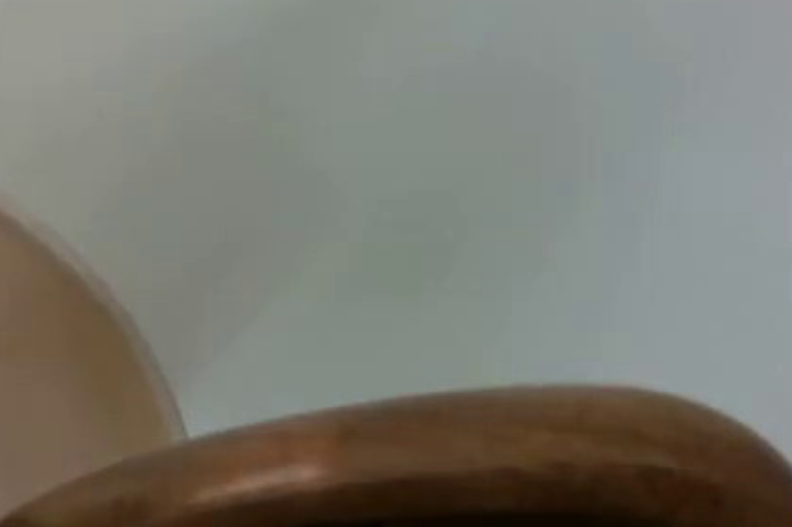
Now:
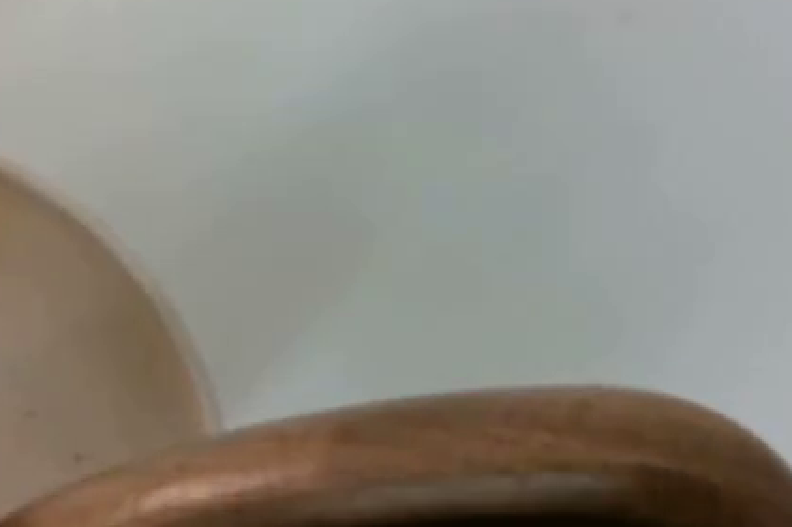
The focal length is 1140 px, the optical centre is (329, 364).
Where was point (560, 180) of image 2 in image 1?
[485, 175]
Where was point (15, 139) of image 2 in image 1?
out of view
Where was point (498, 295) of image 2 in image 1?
[422, 293]
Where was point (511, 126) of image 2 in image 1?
[437, 117]
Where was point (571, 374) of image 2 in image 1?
[493, 375]
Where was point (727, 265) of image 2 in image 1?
[646, 265]
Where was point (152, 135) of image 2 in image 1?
[57, 114]
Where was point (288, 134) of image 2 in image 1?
[205, 117]
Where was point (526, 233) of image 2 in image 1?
[451, 229]
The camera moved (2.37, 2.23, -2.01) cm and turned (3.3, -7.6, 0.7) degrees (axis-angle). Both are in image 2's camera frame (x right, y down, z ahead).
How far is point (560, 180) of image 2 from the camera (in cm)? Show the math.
In image 1: (485, 175)
Lens distortion: small
Without the rotation = (485, 175) rotated by (-3.3, 7.6, -0.7) degrees = (639, 235)
Parallax in x = 639 - 560 = 79 px
Pixels from centre = 639 - 329 = 310 px
Depth = (focal length * move right - pixels from centre * move ahead) / parallax = (1140 * 2.37 - 310 * (-2.01)) / 79 = (2701.8 - (-623.1)) / 79 = 3324.9 / 79 = 42.1 cm
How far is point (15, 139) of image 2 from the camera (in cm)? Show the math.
In image 1: out of view, so can't triangulate
Depth ≈ 39.8 cm
